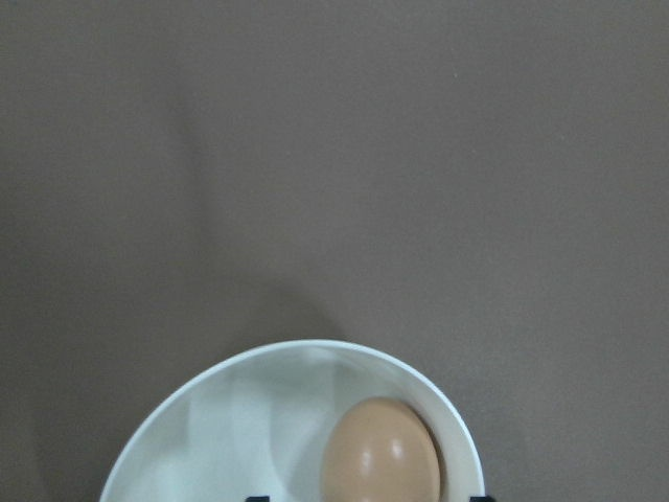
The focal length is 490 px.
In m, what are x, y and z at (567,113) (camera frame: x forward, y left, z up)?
(0.215, -0.103, 0.062)

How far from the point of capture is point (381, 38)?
19.6cm

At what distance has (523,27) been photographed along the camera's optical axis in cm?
21.0

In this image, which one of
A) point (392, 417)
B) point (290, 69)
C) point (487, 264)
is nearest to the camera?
point (392, 417)

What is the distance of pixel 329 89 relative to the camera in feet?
0.628

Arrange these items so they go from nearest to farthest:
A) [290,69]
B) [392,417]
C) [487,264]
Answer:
[392,417] → [290,69] → [487,264]

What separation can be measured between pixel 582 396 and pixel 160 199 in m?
0.199

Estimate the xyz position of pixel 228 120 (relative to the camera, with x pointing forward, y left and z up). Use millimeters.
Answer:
(184, 40, 50)

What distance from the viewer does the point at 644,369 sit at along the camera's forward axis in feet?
0.747

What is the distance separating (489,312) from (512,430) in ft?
0.172

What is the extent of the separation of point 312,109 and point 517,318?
0.409 ft

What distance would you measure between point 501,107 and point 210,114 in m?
0.121

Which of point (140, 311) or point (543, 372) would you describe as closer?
point (140, 311)

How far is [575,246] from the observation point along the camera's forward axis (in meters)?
0.217

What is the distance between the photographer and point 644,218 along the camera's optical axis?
226mm

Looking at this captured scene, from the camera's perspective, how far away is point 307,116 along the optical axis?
19.0 centimetres

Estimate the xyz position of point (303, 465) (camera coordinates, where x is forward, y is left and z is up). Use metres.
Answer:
(0.182, 0.012, -0.079)

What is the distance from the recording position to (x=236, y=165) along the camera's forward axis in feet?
0.607

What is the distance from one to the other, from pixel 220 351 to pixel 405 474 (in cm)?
8.1

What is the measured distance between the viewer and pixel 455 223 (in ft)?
0.671

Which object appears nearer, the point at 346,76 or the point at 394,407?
the point at 394,407

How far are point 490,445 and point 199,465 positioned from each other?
12.1cm

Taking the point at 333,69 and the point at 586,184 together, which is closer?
the point at 333,69
